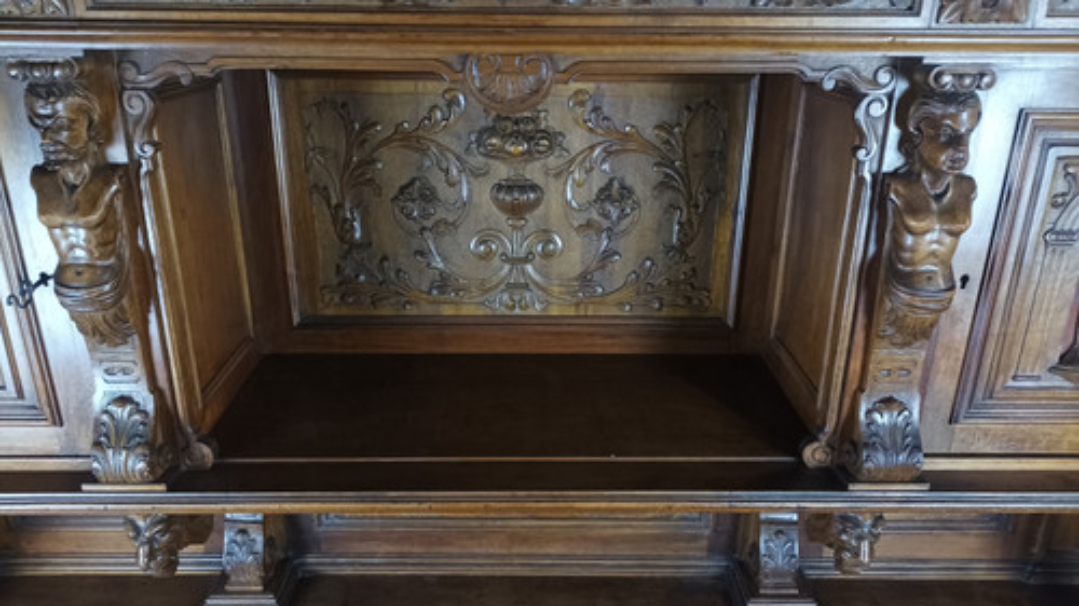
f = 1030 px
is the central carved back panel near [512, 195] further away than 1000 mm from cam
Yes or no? Yes
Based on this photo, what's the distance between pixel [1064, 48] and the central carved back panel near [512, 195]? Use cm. Approximately 71.0 cm
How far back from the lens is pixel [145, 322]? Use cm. Approximately 121.7 cm
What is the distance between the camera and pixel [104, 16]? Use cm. Approximately 108.7 cm
